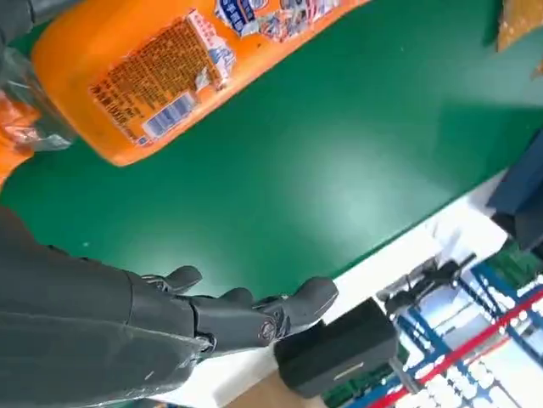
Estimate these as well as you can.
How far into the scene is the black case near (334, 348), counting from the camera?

75.7 centimetres

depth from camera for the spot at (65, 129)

21.3 centimetres

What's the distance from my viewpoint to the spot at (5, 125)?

18.9 centimetres

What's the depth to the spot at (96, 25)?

17.1 centimetres

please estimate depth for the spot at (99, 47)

17.3 centimetres

